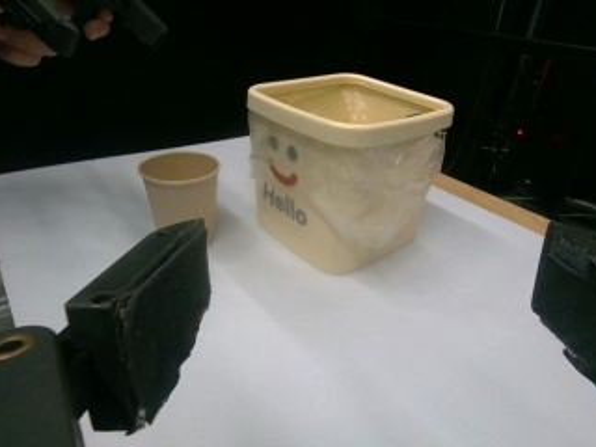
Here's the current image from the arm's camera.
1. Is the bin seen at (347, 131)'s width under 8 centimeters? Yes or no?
no
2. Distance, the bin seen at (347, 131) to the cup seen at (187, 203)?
Close to 16.1 centimeters.
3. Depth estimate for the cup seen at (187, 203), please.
Approximately 36.4 centimeters.
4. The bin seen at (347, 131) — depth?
Roughly 31.0 centimeters from the viewpoint.
